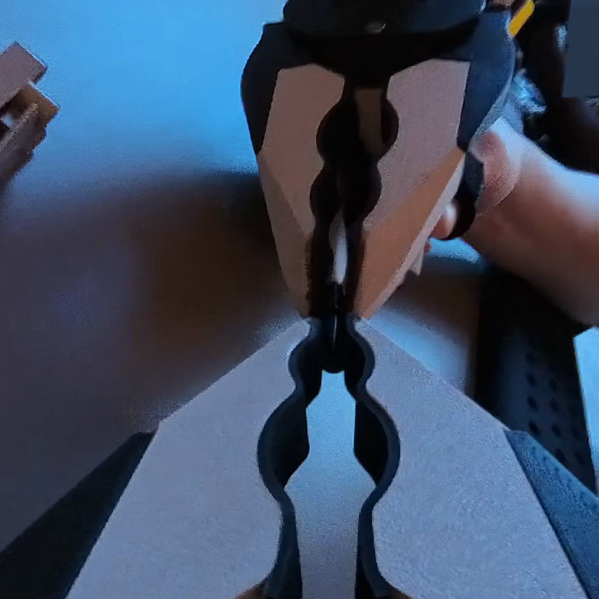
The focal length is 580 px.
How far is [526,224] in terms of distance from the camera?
1.188 ft

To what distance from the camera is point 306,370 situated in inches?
4.63

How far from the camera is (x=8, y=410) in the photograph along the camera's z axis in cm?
12.9

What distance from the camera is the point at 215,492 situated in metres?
0.082

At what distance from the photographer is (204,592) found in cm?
6.7

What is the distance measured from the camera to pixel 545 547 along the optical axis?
0.070 m

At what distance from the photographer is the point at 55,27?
0.212 meters
